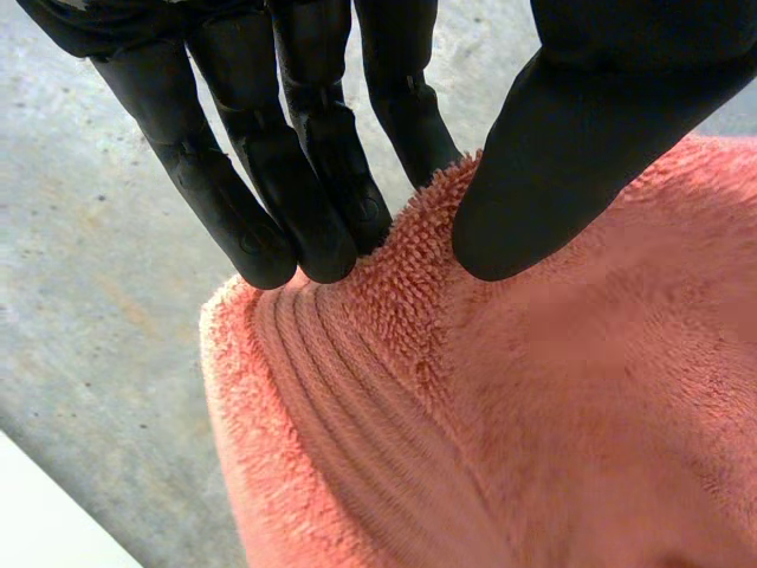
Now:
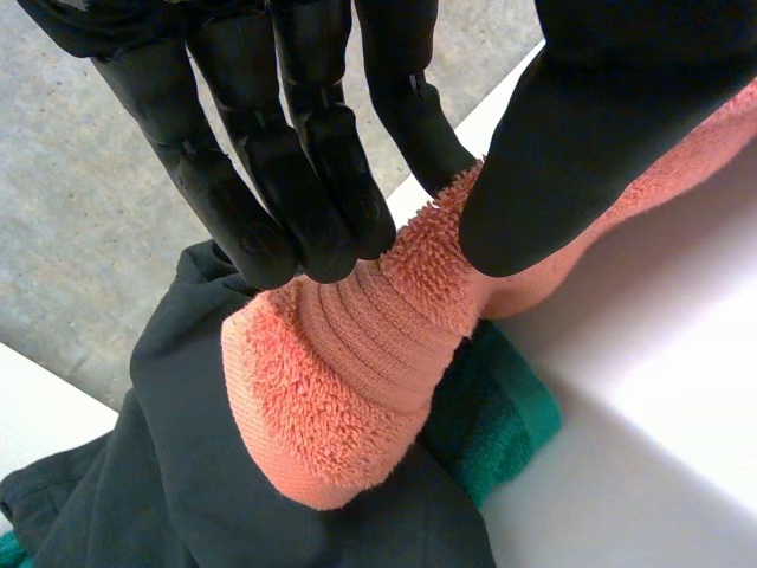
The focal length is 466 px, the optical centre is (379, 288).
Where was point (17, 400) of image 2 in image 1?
out of view
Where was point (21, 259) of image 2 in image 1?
[230, 548]
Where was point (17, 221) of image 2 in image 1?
[233, 518]
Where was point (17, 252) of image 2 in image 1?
[228, 543]
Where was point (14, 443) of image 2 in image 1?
out of view
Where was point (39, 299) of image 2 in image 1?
out of view
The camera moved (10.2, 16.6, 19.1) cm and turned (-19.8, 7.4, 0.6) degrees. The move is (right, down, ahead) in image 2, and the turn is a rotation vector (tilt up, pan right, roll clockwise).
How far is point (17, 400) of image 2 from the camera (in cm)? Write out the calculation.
Match in image 1: out of view, so can't triangulate
Depth by eye ≈ 53.9 cm
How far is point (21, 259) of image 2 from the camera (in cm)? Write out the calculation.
Match in image 1: (230, 548)
Lens distortion: small
Without the rotation = (230, 548) rotated by (19.8, -7.4, -0.6) degrees = (184, 373)
Disparity in x = 184 − 21 = 163 px
Pixels from centre = 184 − 379 = -195 px
Depth = (focal length × move right − pixels from centre × move ahead) ÷ disparity = (466 × 10.2 − (-195) × 19.1) ÷ 163 = (4753.2 − (-3724.5)) ÷ 163 = 8477.7 ÷ 163 = 52.0 cm
